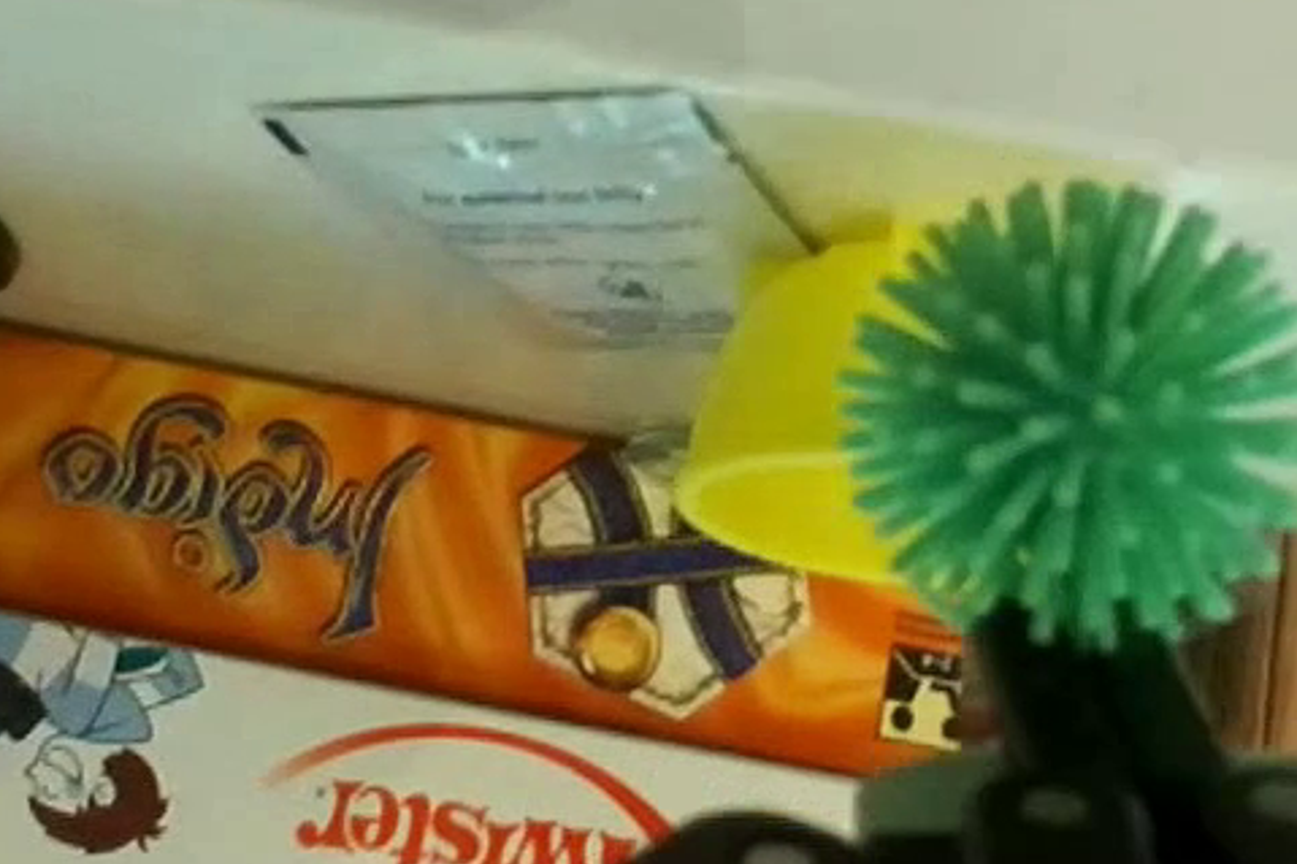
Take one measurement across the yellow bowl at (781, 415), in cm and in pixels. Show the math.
Actual size ≈ 4.3 cm
Edge pixels: (792, 571), (803, 259)
Apparent size = √((803 − 792)² + (571 − 259)²) = 312 px
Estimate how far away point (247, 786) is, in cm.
33.3
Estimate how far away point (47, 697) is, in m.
0.34
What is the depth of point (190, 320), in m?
0.35
